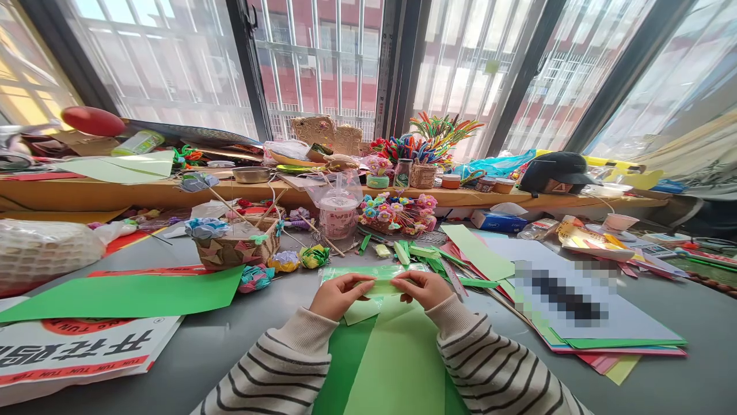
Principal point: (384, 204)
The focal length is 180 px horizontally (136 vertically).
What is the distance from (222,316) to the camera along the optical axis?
0.860 feet

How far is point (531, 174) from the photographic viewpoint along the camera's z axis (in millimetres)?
682

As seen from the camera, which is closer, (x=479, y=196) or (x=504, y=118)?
(x=479, y=196)

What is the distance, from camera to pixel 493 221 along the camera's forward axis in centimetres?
61.7

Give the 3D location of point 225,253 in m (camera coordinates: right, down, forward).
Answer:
(-0.283, 0.116, 0.324)

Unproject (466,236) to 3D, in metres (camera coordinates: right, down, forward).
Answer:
(0.228, 0.116, 0.504)

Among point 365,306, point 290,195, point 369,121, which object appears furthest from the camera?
point 369,121

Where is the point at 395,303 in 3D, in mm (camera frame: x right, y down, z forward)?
(18, 216, 301)

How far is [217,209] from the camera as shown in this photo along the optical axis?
470 millimetres

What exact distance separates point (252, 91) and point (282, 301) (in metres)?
1.17

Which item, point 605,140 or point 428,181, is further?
point 605,140

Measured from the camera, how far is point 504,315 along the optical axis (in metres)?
0.31

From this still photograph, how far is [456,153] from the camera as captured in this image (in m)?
1.12

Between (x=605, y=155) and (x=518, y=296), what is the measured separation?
127.1 cm

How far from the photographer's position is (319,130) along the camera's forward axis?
1.01 metres

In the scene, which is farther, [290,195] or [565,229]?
[565,229]

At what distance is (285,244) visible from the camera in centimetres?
44.9

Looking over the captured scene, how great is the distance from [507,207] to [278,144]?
88.6cm

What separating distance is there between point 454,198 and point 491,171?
0.749 ft

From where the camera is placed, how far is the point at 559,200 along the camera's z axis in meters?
0.67

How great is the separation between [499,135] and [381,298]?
4.472ft

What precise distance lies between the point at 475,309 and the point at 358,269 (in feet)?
0.76

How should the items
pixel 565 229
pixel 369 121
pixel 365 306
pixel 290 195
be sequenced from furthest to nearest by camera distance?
pixel 369 121 > pixel 565 229 > pixel 290 195 > pixel 365 306
